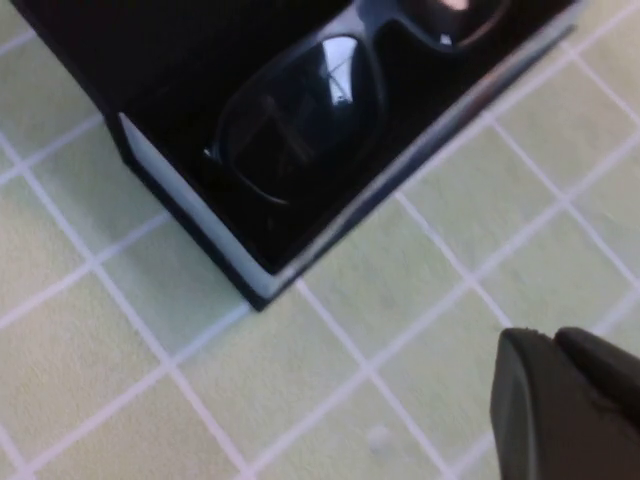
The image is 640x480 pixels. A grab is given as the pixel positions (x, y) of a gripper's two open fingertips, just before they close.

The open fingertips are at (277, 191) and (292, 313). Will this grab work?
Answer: Yes

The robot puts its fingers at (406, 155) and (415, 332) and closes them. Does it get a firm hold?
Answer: No

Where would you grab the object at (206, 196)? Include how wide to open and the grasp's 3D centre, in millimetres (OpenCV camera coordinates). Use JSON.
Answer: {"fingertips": [[276, 160], [291, 345]], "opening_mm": 51, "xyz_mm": [-9, 1, 166]}

